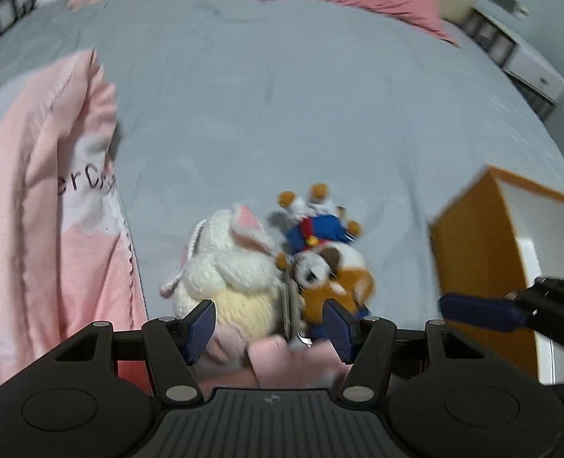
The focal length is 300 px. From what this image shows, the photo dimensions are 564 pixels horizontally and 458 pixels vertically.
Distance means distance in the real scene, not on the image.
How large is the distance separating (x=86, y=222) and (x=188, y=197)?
0.349 feet

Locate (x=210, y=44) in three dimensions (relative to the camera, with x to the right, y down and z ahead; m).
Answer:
(-0.116, -0.313, 0.430)

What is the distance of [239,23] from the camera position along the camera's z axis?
490mm

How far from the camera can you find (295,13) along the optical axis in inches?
22.03

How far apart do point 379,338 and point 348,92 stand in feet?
1.340

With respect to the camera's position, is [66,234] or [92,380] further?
[66,234]

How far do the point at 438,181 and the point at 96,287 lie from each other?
0.392 m

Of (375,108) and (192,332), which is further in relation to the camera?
(375,108)

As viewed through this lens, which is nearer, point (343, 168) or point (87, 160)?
point (87, 160)

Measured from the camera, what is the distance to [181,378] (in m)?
0.066

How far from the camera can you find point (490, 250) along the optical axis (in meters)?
0.212

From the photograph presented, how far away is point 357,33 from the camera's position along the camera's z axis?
55.9 centimetres

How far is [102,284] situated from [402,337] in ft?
0.682

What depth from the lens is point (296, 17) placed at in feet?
1.783

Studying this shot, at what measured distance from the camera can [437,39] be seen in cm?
70.4

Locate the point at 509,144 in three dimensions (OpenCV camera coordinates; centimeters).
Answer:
(46.7, -18.3, 47.4)

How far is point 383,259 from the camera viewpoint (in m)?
0.281

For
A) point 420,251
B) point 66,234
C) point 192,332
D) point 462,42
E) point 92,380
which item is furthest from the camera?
point 462,42

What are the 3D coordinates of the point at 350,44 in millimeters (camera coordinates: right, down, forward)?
(137, -368, 512)

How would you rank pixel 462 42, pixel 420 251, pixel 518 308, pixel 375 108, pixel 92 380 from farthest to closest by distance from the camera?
pixel 462 42
pixel 375 108
pixel 420 251
pixel 518 308
pixel 92 380

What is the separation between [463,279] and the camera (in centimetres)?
24.4

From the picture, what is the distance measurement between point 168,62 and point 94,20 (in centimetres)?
34.7

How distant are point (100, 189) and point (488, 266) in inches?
13.14
